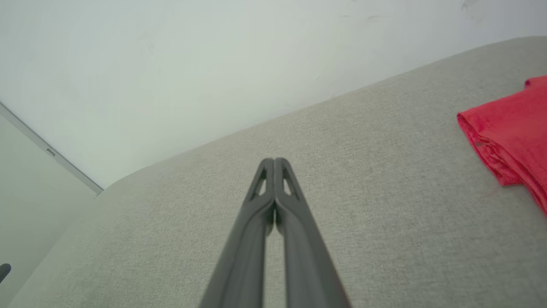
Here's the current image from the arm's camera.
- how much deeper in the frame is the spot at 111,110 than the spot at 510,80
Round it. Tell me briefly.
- The spot at 111,110 is farther by 51 centimetres.
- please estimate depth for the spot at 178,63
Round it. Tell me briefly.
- 66 centimetres or so.
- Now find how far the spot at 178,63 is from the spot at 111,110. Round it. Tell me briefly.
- Around 34 centimetres.
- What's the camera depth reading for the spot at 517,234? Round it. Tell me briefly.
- 17 centimetres.
